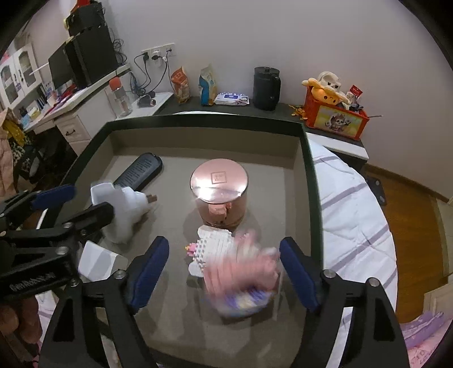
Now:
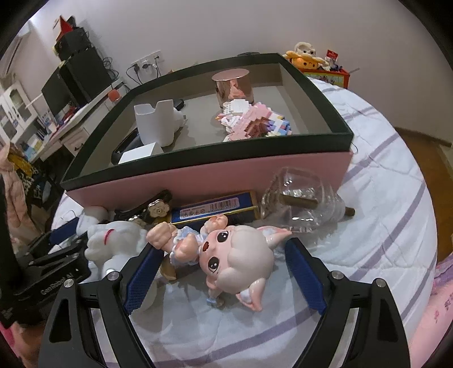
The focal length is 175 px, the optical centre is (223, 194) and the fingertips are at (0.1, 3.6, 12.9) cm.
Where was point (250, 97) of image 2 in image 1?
[238, 210]
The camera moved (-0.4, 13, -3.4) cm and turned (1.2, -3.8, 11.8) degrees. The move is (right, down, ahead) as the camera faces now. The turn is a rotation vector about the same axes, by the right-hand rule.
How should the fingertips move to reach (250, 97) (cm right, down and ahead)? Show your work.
In image 1: (238, 210)
Lens distortion: too large to triangulate
Depth ≈ 18.4 cm
Right of the camera ≈ 3.2 cm
Down from the camera ≈ -11.5 cm
Offset = (right, down, depth) - fingertips = (3.2, -11.5, 18.4) - (0.1, 3.6, 12.9) = (3.1, -15.1, 5.5) cm
If I closed now, would that point be between the fingertips? no
